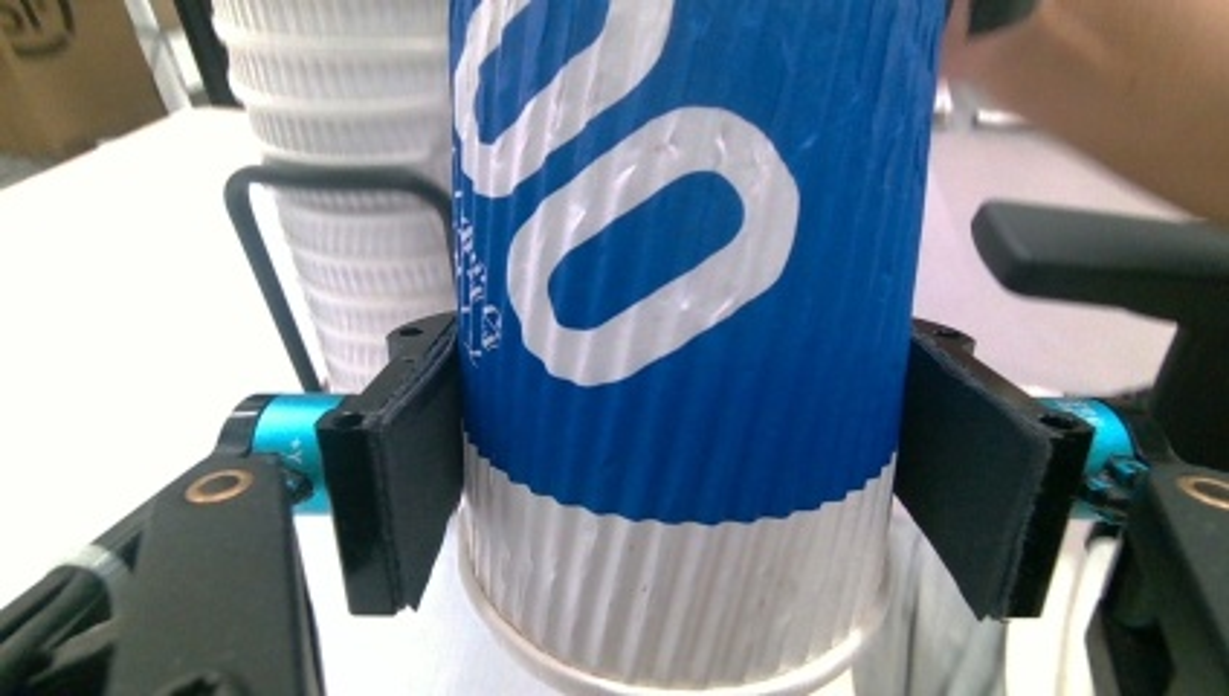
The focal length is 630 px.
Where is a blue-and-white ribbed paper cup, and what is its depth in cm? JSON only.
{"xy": [694, 134], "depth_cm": 6.5}
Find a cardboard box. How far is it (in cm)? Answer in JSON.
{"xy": [79, 94], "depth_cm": 196.7}
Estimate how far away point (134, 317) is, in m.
0.327
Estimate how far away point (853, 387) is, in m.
0.075
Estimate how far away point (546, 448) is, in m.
0.077
